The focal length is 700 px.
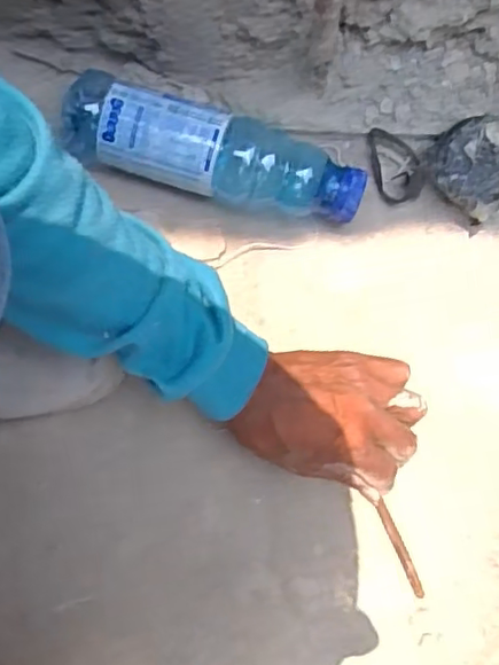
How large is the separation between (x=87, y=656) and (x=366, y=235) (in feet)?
1.17

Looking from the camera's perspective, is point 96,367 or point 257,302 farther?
point 257,302

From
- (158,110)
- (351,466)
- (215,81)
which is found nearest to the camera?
(351,466)

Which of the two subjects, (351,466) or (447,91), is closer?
(351,466)

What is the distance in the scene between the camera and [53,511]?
50.0 centimetres

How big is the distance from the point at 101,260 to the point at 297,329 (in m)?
0.20

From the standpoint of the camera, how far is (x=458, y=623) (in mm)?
478

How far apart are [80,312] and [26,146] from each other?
92mm

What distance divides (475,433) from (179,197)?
10.96 inches

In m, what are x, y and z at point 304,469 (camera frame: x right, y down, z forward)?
(0.035, 0.087, 0.448)

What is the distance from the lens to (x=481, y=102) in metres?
0.51

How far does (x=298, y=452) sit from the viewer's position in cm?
43.1

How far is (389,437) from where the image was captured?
439mm

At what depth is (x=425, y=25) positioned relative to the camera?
1.576 ft

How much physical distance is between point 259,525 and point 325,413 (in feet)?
0.40

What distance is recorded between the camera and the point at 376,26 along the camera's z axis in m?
0.49

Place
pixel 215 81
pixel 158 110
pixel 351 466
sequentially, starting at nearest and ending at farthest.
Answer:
1. pixel 351 466
2. pixel 158 110
3. pixel 215 81

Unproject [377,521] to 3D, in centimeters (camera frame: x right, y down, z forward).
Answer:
(9.1, 13.3, 49.4)

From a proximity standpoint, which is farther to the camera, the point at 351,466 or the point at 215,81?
the point at 215,81

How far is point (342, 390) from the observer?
16.95 inches

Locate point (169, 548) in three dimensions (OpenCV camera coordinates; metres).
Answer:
(-0.056, 0.151, 0.493)

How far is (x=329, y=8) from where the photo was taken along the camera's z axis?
0.41 meters

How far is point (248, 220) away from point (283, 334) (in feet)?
0.29
